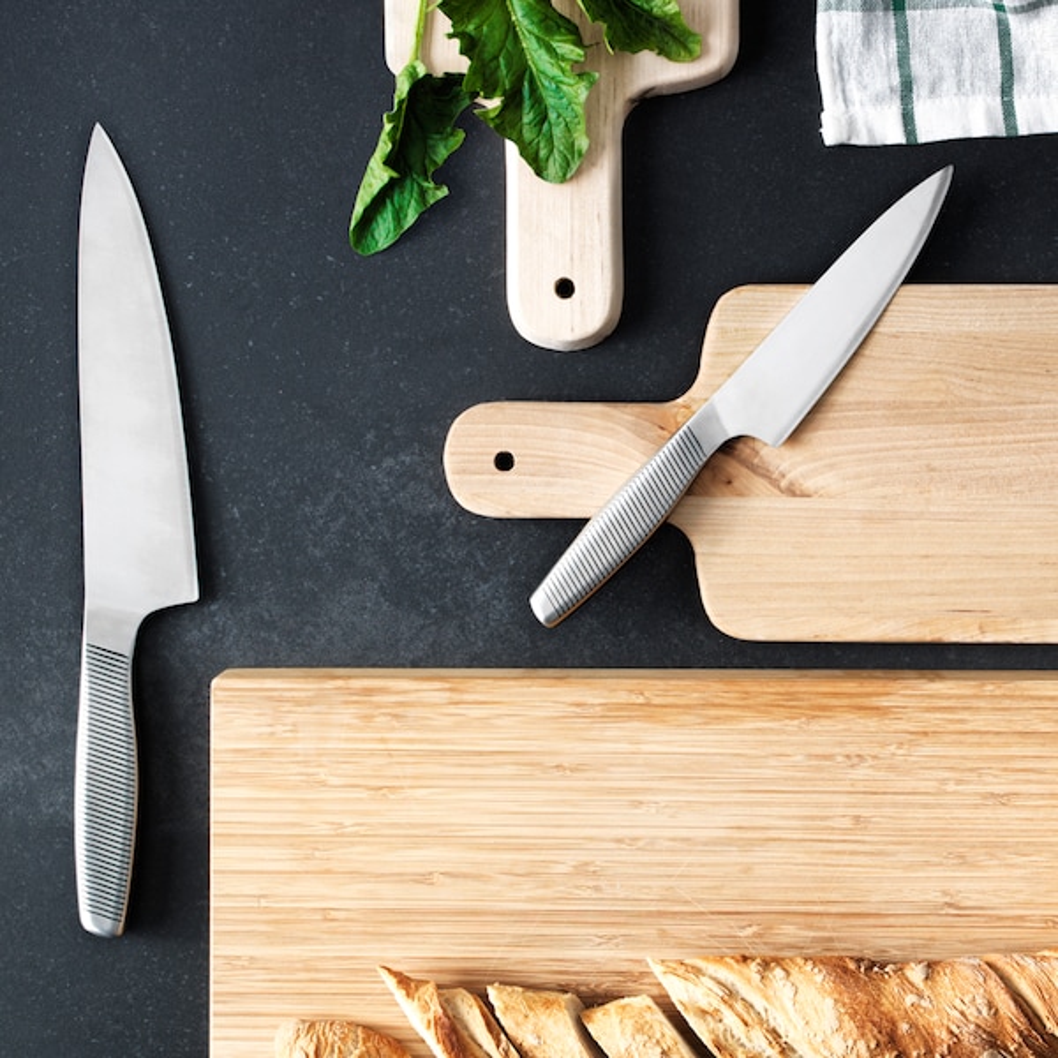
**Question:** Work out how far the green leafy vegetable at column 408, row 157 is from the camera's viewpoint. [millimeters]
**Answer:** The depth is 777 mm.

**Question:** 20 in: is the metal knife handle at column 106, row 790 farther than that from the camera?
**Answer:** yes

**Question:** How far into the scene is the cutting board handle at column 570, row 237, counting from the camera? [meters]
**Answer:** The depth is 0.778 m.

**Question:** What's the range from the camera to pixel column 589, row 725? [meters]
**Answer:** About 0.770 m.

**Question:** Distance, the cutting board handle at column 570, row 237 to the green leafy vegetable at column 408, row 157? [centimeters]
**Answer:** Somewhere around 7.5 cm.

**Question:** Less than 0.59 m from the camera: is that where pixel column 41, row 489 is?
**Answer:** no

